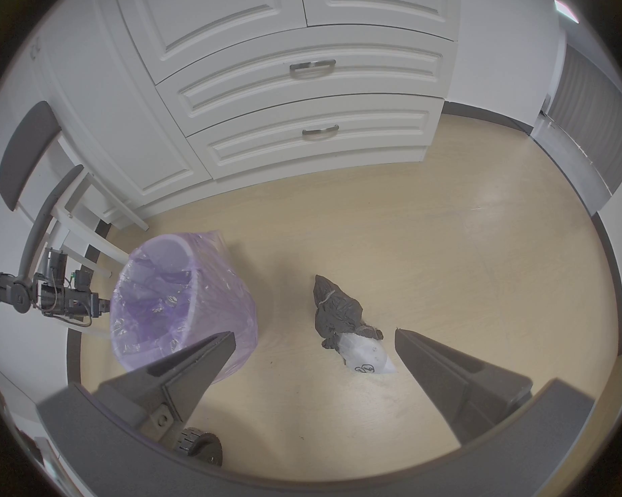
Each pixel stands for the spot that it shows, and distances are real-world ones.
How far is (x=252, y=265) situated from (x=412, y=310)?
1.386 ft

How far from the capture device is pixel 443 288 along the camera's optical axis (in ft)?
1.198

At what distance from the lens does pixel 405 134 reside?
18.39 inches

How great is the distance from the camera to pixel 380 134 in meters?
0.473

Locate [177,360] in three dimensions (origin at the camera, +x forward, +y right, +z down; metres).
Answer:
(0.048, -0.050, 0.042)

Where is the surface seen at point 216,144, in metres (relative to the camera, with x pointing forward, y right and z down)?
(0.449, -0.292, -0.318)

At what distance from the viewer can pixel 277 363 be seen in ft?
1.126

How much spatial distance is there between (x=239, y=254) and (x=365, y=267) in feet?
1.162

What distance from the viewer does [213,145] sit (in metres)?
0.448

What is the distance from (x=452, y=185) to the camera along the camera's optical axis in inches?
20.07

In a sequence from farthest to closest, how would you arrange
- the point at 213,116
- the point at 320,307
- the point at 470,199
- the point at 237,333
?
the point at 470,199, the point at 213,116, the point at 320,307, the point at 237,333

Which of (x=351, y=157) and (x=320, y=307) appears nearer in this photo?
(x=320, y=307)

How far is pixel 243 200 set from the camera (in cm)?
59.9

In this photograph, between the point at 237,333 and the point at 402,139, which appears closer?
the point at 237,333

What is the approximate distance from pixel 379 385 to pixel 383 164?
684mm

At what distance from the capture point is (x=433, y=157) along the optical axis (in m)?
0.588

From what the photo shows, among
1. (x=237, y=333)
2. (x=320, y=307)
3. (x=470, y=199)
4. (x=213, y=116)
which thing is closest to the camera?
(x=237, y=333)

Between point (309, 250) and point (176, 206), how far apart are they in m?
0.655

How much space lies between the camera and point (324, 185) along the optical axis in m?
0.573

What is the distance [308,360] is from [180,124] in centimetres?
70.4

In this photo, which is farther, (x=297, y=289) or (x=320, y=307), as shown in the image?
(x=297, y=289)

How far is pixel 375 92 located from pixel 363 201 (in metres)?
0.318

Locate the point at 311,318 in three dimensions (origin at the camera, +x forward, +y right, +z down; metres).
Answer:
(0.383, 0.002, 0.160)
